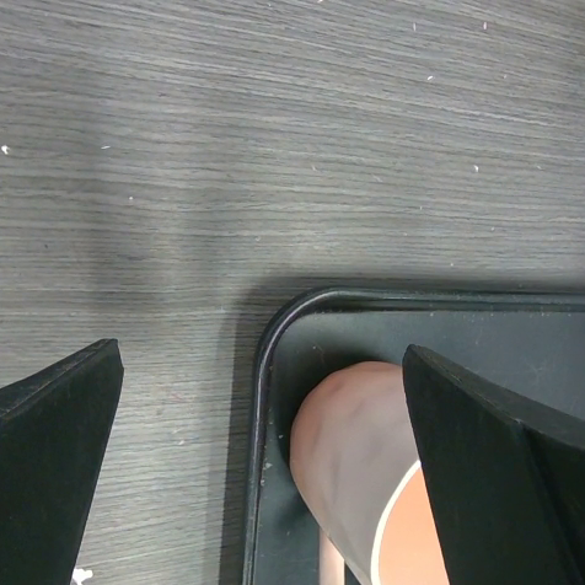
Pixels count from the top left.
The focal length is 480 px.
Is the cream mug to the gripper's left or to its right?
right
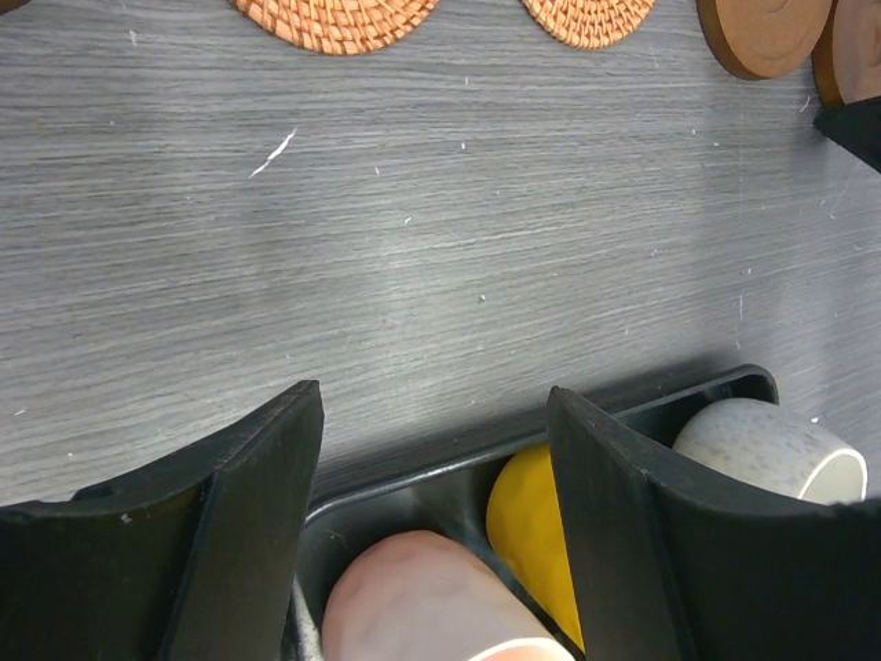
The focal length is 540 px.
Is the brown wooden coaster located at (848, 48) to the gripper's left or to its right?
right
